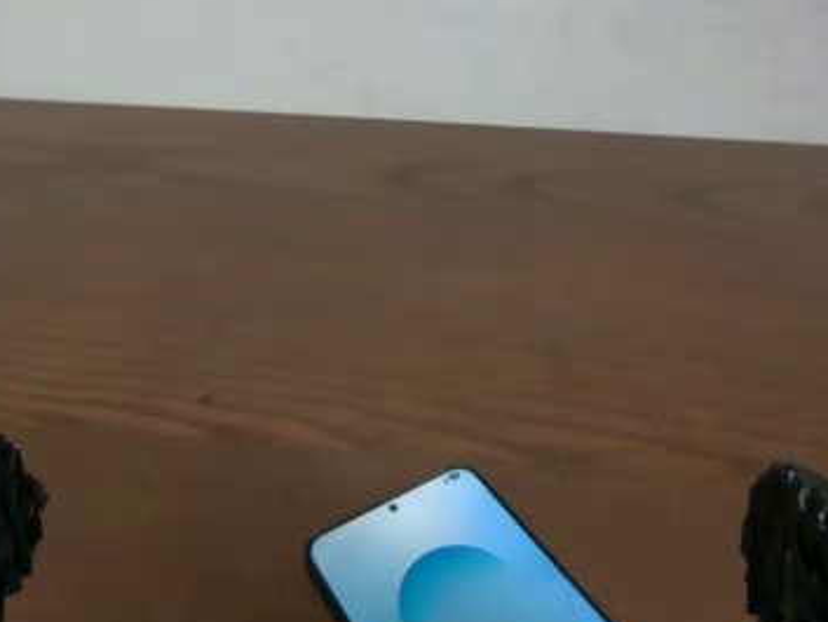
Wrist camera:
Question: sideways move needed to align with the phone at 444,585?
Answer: right 19 mm

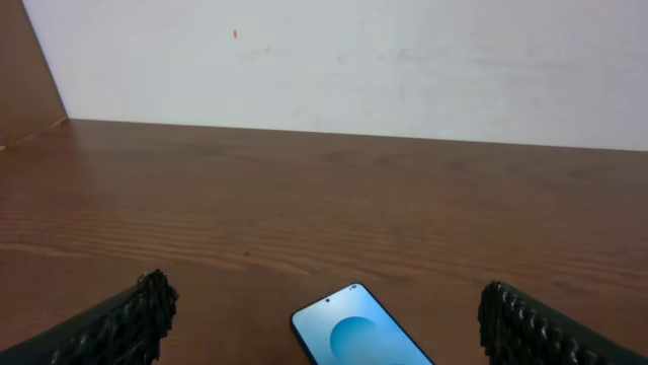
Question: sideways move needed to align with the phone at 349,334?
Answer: right 19 mm

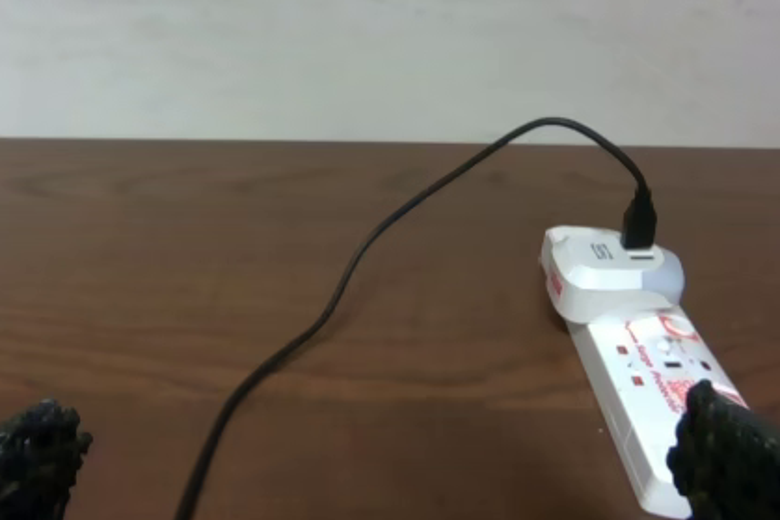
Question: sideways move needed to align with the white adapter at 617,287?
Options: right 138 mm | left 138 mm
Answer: right 138 mm

